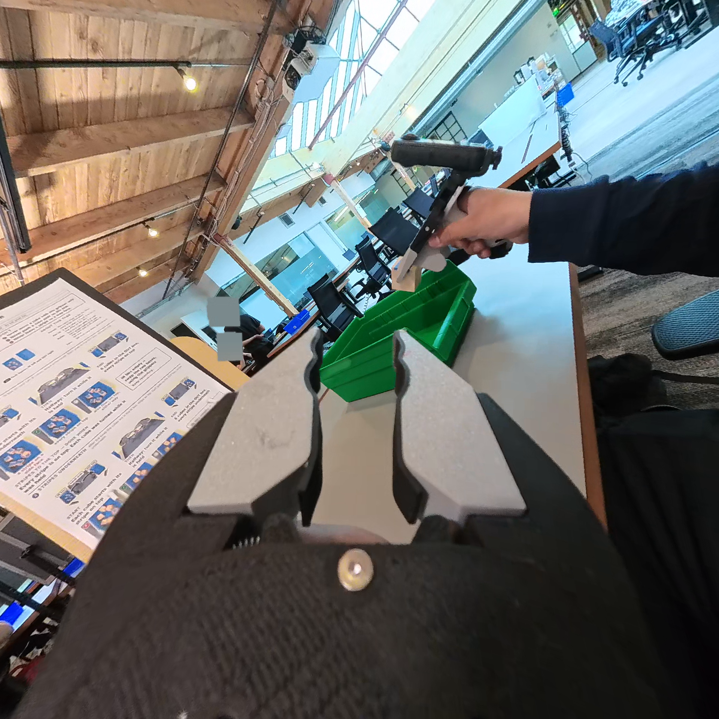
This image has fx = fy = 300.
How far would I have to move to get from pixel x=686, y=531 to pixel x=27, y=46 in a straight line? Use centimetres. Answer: The distance is about 393.6 centimetres.
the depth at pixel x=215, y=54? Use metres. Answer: I'd say 3.297 metres.
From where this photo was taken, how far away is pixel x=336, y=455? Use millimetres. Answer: About 504 millimetres.
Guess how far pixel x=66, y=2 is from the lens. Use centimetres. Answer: I'd estimate 182.4 centimetres.
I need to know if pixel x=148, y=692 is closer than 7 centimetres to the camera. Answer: Yes
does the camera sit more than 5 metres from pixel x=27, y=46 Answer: No
